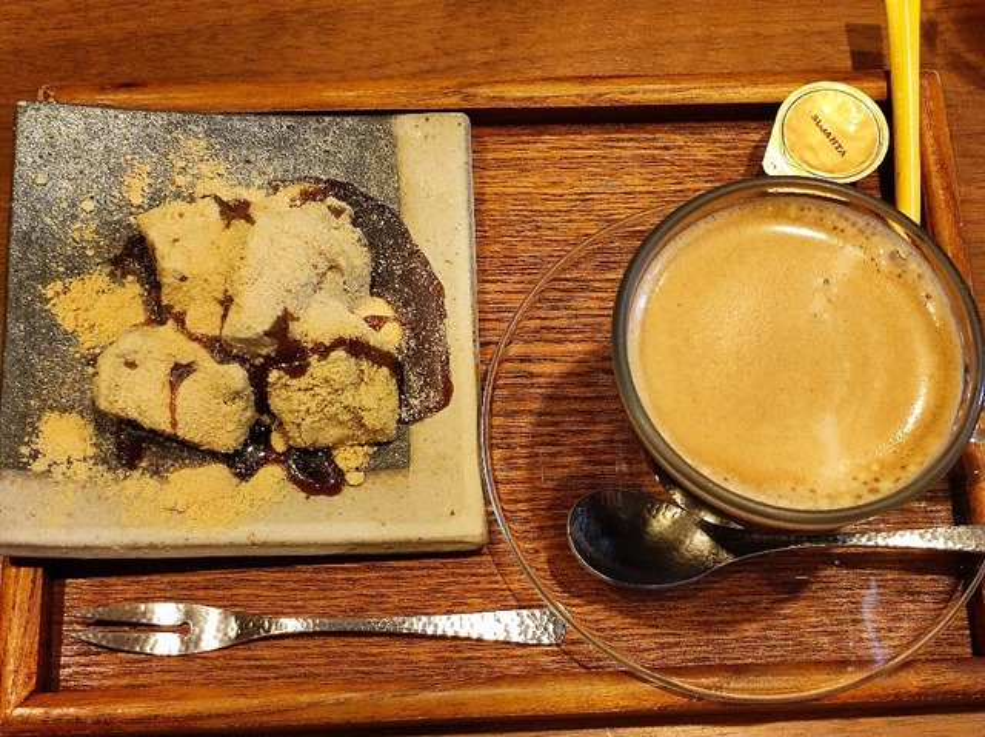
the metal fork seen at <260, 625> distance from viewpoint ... 412 mm.
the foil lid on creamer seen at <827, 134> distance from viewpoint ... 453 mm.
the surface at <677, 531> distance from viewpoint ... 412 mm.
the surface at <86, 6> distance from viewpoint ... 480 mm.
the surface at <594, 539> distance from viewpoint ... 413 mm.
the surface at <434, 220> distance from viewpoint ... 441 mm.
